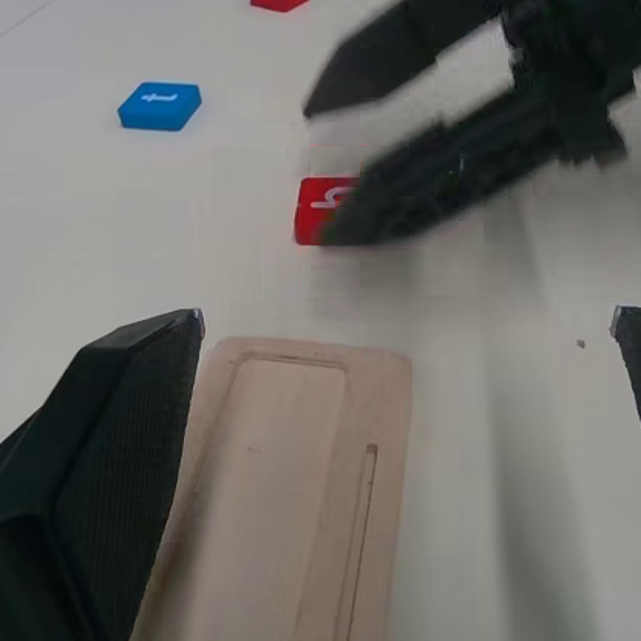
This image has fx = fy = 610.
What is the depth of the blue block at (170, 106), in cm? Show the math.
Physical size: about 3.5 cm
Edge pixels: (123, 104), (197, 108)
Size in the image = sqrt((197 - 123)^2 + (108 - 104)^2) = 74 px
Depth = focal length * physical size / size in the image = 610 * 3.5 / 74 = 28.9 cm
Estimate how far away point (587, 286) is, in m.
0.208
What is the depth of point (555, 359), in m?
0.185
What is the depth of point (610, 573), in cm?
13.9
